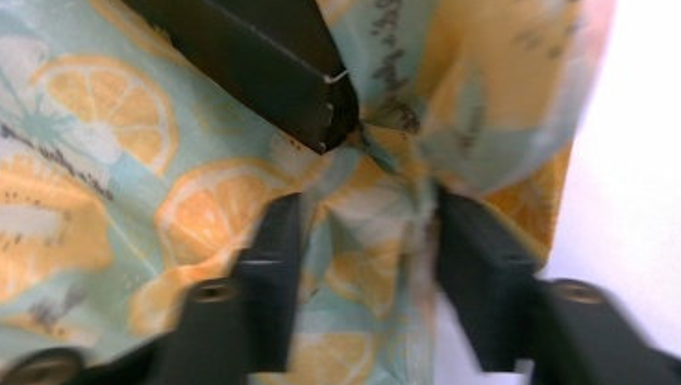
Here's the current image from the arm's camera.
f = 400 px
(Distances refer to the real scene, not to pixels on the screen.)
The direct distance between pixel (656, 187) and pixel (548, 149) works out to 130 mm.
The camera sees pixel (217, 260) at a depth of 102 mm.
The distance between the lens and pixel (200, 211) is 109 mm.
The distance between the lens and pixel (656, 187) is 162 mm.
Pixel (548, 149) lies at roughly 70 mm from the camera.
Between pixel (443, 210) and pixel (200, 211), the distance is 64 mm.
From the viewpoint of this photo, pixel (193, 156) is 116 mm away.
